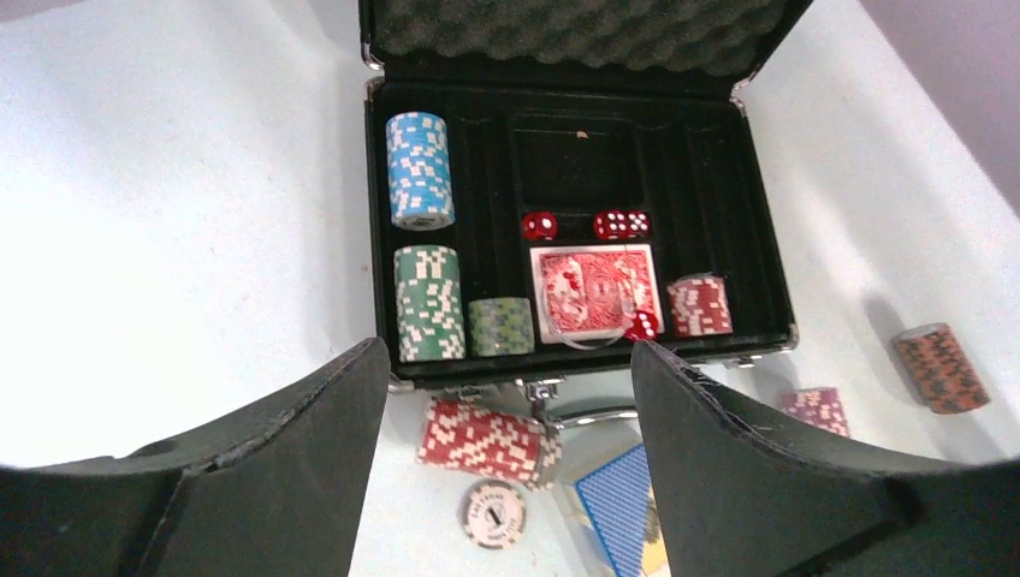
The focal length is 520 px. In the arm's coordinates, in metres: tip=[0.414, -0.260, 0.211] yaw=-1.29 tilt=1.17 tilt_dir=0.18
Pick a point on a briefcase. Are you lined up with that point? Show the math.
Briefcase: pixel (577, 170)
Where the gripper would land if lowered vertically: (439, 394)
Offset right in the image ≈ 0.100 m
Offset up in the image ≈ 0.170 m
Image right, in the arm's axes = (cos(yaw), sin(yaw)) = (cos(-1.29), sin(-1.29)) = (0.277, -0.961)
Image up, in the arm's axes = (-sin(yaw), cos(yaw)) = (0.961, 0.277)
Move = offset right * image right + offset up * image up = 0.100 * (0.277, -0.961) + 0.170 * (0.961, 0.277) = (0.191, -0.049) m
Goal = tip + move = (0.414, -0.260) + (0.191, -0.049) = (0.605, -0.309) m
Distance to move = sqrt(0.191^2 + (-0.049)^2) = 0.197 m
Lined up (within 0.02 m)? 0.197 >= 0.02, so no
